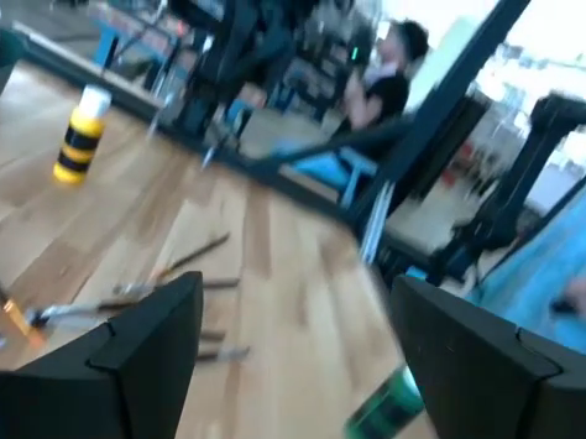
If a tool sweeps the yellow bottle at (82,132) leftward in the camera image, does the yellow bottle at (82,132) get closer to the green bottle at (387,408)?
no

Should the gripper head right in the camera's view if it wants to get sideways closer to the yellow bottle at (82,132)?
no

Pushing it away from the image centre, which direction does the green bottle at (387,408) go: right or left?
right

